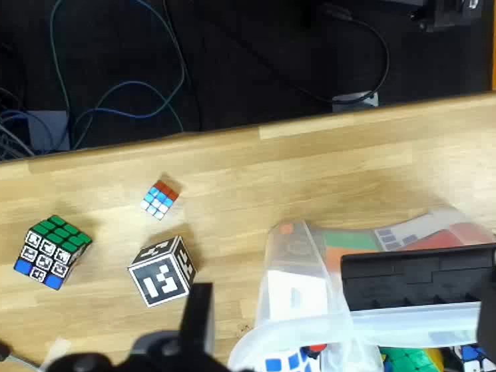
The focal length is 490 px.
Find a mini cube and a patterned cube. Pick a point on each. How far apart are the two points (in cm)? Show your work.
Mini cube: pixel (161, 268), depth ≈ 54.6 cm
Patterned cube: pixel (58, 243), depth ≈ 54.0 cm
Gap across the image ≈ 11.6 cm
Depth gap = 54.6 − 54.0 = 0.6 cm
Distance = √(gap across the image² + depth gap²) = √(11.6² + 0.6²) = 11.6 cm
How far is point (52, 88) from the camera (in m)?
1.29
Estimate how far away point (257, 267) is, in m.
0.60
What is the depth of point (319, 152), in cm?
55.4
